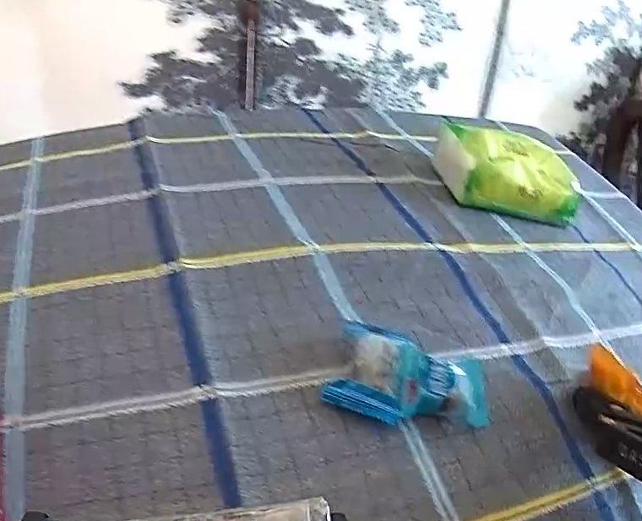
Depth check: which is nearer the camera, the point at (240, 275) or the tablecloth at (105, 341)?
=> The tablecloth at (105, 341)
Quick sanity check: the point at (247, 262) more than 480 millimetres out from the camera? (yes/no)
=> No
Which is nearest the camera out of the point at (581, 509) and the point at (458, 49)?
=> The point at (581, 509)
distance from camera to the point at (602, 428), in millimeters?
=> 241 millimetres
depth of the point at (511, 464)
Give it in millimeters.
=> 262 millimetres
